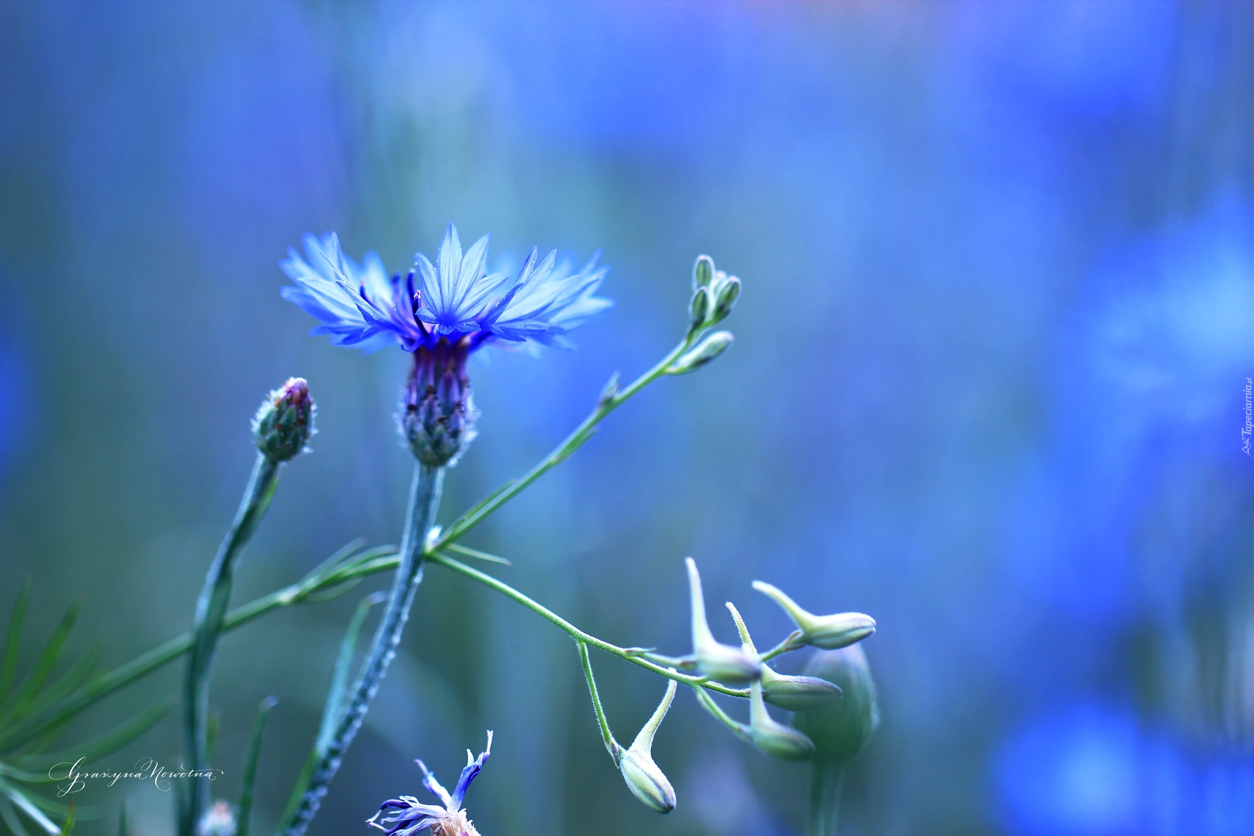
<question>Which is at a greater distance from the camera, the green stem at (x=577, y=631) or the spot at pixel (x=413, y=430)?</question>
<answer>The spot at pixel (x=413, y=430).</answer>
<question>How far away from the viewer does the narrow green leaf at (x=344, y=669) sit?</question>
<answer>About 125 millimeters.</answer>
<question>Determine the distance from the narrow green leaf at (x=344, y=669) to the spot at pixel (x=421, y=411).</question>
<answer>About 36 millimeters.</answer>
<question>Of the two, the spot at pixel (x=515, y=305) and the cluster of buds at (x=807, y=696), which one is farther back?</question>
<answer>The spot at pixel (x=515, y=305).</answer>
